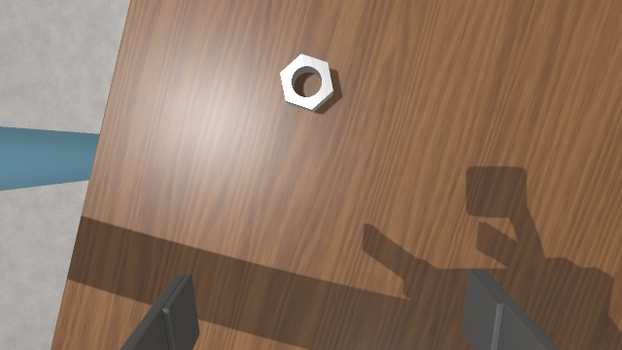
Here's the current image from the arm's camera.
camera to pixel column 581, row 245 distance pls
Reply in plain English.

The z-distance from the camera to pixel column 581, row 245 is 27.6 centimeters.

Compare the depth of pixel column 23, row 82 and pixel column 510, row 289. Which is farther? Reply in plain English.

Checking pixel column 23, row 82 against pixel column 510, row 289, the farther from the camera turns out to be pixel column 23, row 82.

Camera distance of pixel column 141, row 125? Reply in plain English.

In this image, the depth of pixel column 141, row 125 is roughly 29.1 centimeters.

If I'm looking through this camera, how far away is pixel column 427, row 229? Reply in plain English.

From the viewpoint of this photo, pixel column 427, row 229 is 28.3 centimeters away.

distance from pixel column 23, row 82 to the nut at column 302, row 68? Reply in plain English.

The segment joining pixel column 23, row 82 and the nut at column 302, row 68 has a length of 127.2 centimeters.

What's the spatial distance between pixel column 581, row 245 and pixel column 510, row 289? Reply in plain English.

Measured in 3D, the distance from pixel column 581, row 245 to pixel column 510, row 289 is 6.9 centimeters.

Need depth of the nut at column 302, row 68 from the camera. Reply in plain English.

In this image, the depth of the nut at column 302, row 68 is roughly 26.4 centimeters.

Pixel column 179, row 21 is how far from the camera? Reply in plain English.

From the viewpoint of this photo, pixel column 179, row 21 is 28.2 centimeters away.

